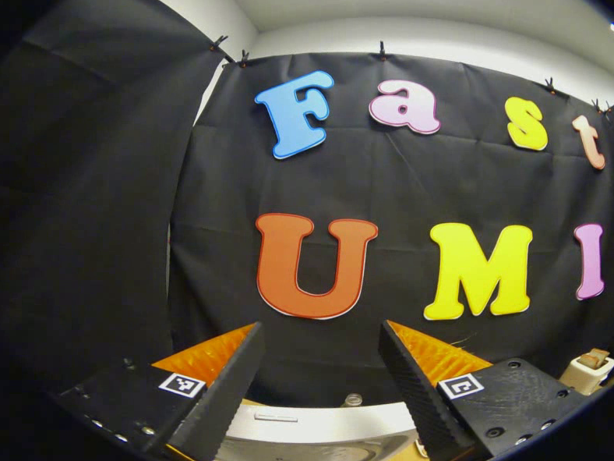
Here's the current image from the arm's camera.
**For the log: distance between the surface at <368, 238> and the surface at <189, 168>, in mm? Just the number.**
566

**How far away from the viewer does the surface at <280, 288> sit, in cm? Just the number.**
60.3

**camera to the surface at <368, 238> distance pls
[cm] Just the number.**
58.8

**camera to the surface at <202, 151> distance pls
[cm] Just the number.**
68.1

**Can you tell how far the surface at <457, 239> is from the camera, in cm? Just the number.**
53.9

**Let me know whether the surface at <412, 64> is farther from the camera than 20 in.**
Yes

